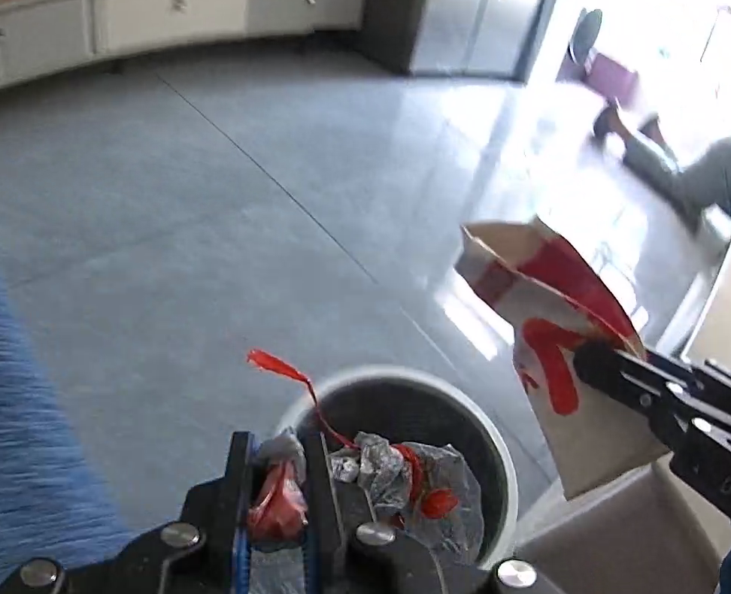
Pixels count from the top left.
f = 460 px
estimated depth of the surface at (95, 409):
599 mm.
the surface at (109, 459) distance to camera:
556 mm.
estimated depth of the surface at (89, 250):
806 mm.
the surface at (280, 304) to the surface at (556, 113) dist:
2018 mm.
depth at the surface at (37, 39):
1015 mm.
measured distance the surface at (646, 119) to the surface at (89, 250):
2558 mm.
